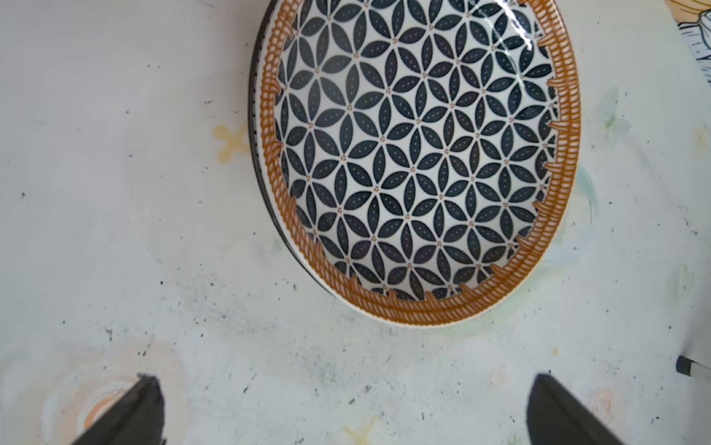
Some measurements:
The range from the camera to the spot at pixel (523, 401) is 34.1 cm.
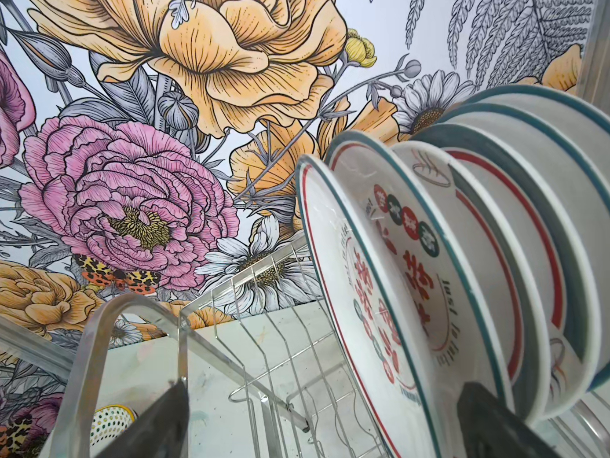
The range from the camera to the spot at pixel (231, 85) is 39.6 cm.
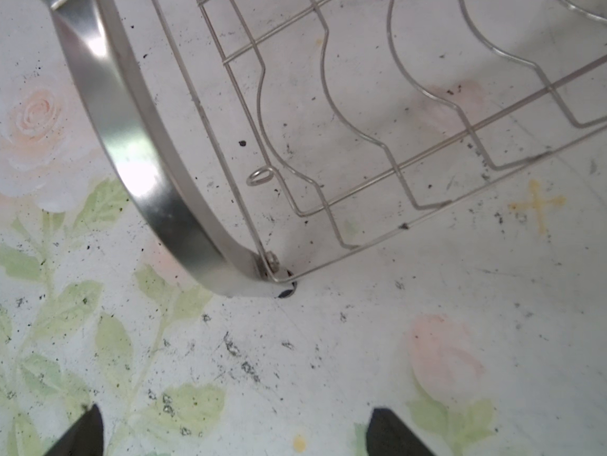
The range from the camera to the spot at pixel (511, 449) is 19.6 cm.
